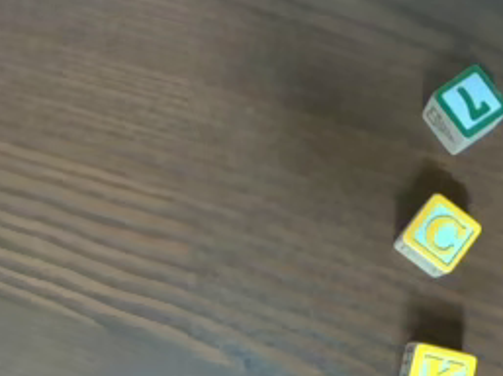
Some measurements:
| estimated width of the yellowish cube at column 437, row 239 | 31 mm. |
| the yellowish cube at column 437, row 239 camera depth | 314 mm. |
